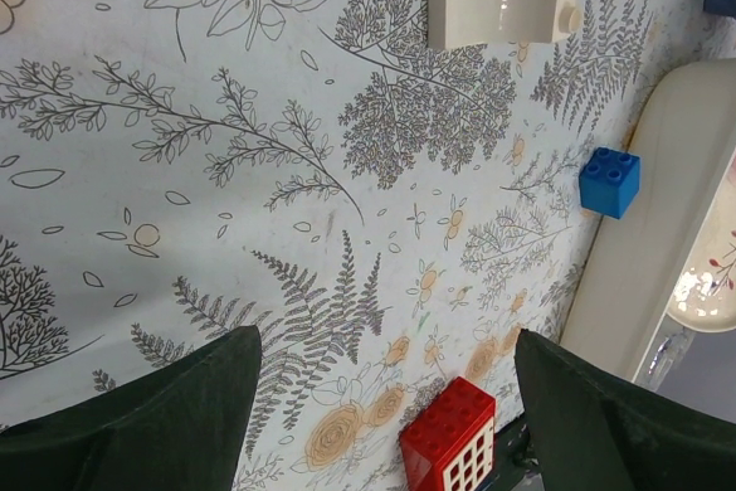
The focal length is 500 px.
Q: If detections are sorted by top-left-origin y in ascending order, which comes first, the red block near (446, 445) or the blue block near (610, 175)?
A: the blue block
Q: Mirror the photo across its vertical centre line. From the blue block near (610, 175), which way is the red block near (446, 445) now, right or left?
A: right
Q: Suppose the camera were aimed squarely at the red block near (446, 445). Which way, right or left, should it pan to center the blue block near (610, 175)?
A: right
